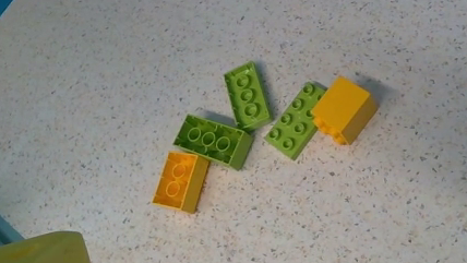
As the image shows it, is the orange lego at (x=184, y=170) left or right of the green lego at (x=294, y=130)? left
Does the orange lego at (x=184, y=170) need to move down or up in the image so that it reaches the green lego at (x=294, y=130)? up
Which sideways direction should the gripper take to stay clear of the green brick at (x=244, y=88)? right
is the green brick at (x=244, y=88) down or up from the orange lego at (x=184, y=170) in the photo? one word answer up
